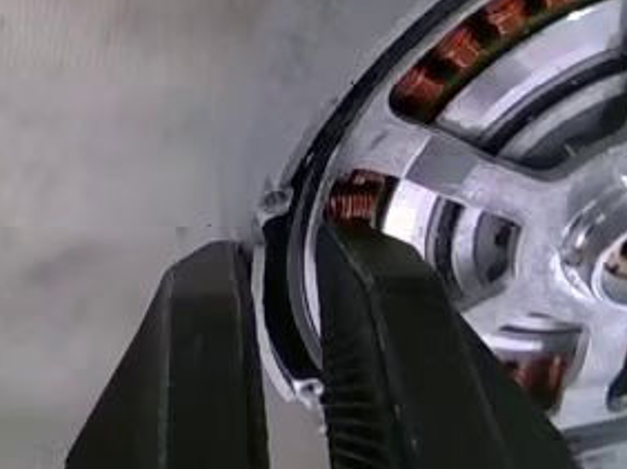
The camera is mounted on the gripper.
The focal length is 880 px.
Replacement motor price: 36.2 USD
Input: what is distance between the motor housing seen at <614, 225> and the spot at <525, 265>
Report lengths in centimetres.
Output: The distance is about 1.1 cm.
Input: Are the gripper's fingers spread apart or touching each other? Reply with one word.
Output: Apart
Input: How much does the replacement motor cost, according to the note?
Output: The replacement motor costs 36.2 USD.
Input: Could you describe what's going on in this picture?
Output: Two black gripper fingers are positioned around the rim of a round, silvery metal part that looks like a motor, with copper windings showing through its openings. The part lies on a plain grey surface that fills the left side of the view.
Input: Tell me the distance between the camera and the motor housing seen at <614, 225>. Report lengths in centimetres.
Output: The depth is 10.7 cm.
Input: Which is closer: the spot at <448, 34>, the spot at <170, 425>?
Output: the spot at <170, 425>
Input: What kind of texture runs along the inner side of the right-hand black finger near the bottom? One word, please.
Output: Ridged
